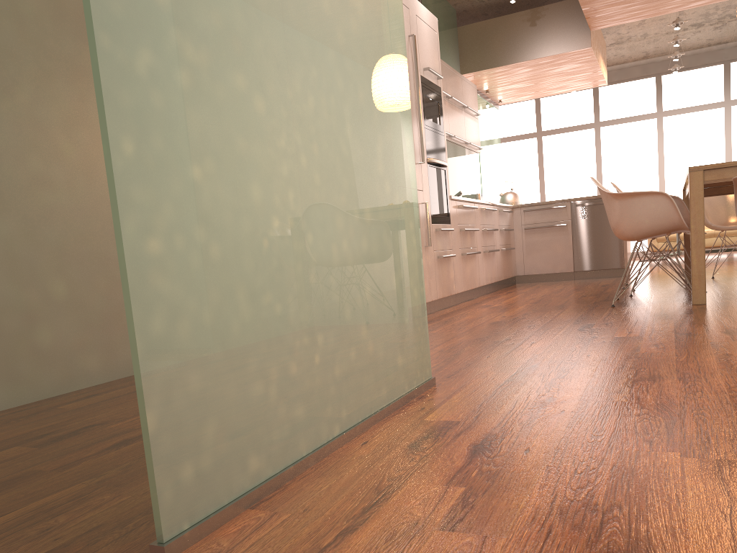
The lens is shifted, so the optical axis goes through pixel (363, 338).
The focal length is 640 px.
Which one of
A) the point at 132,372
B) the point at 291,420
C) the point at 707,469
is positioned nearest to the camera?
the point at 707,469

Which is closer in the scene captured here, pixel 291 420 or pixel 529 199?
pixel 291 420

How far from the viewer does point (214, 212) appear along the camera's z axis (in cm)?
117

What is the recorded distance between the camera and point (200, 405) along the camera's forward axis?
1121 mm

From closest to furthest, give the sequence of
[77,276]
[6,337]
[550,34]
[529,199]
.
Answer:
[6,337] < [77,276] < [550,34] < [529,199]

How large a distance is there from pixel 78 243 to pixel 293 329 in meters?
1.81

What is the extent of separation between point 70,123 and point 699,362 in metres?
2.69

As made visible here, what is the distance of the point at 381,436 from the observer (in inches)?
64.1

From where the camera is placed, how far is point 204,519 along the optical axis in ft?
3.67

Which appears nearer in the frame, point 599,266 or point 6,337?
point 6,337

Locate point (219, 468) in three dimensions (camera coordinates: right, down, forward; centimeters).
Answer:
(-27, 24, 116)

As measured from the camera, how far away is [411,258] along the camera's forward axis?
6.73 feet

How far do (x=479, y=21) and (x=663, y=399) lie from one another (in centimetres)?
732

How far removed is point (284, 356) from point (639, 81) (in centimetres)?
1176

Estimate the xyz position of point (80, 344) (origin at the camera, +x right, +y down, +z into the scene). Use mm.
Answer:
(-1240, 28, 2777)

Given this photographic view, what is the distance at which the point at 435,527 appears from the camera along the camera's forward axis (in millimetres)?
1064

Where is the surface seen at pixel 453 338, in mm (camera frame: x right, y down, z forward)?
(467, -1, 3326)

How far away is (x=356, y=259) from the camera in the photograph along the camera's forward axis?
169cm

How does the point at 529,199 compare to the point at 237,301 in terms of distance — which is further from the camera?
the point at 529,199

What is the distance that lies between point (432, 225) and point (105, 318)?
2.66m

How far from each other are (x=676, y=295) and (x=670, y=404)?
123 inches

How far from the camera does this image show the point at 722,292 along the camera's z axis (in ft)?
14.3

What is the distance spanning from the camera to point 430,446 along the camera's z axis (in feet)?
4.96
